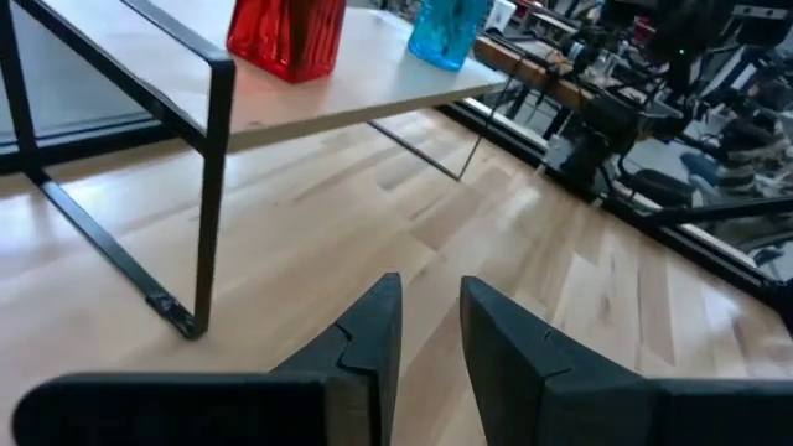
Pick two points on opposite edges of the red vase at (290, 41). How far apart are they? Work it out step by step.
Real size ≈ 6.9 cm
Endpoints: (227, 41), (338, 41)
Size in the image = 338 - 227 = 111 px
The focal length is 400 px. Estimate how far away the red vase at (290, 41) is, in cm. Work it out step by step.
Depth = focal length · real size / size in the image = 400 · 6.9 / 111 = 24.9 cm
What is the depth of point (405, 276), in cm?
37.2
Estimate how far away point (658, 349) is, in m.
0.420
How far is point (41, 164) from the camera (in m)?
0.315
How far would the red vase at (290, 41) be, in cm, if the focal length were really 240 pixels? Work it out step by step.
Depth = focal length · real size / size in the image = 240 · 6.9 / 111 = 14.9 cm
